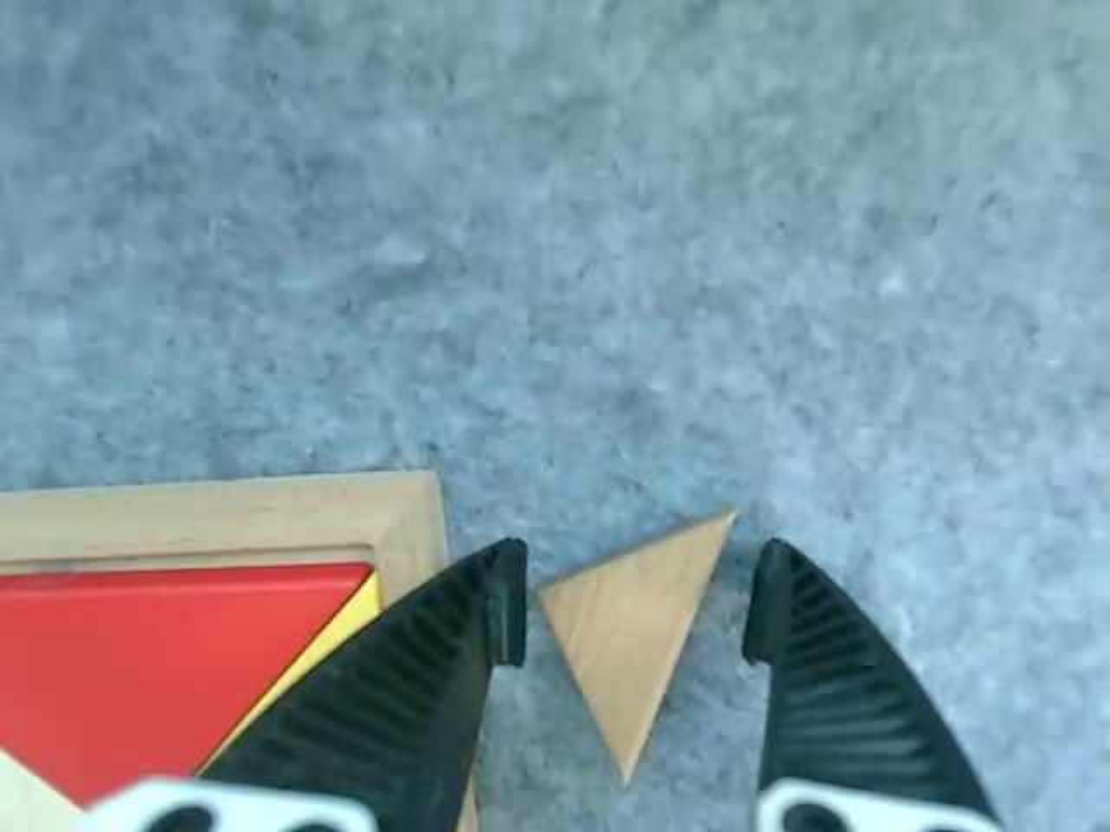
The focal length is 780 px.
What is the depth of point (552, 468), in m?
0.126
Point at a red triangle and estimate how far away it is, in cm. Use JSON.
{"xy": [132, 668], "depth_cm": 12.9}
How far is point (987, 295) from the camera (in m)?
0.115
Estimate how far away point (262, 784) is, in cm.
7.6
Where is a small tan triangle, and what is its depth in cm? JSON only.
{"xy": [621, 614], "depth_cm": 12.0}
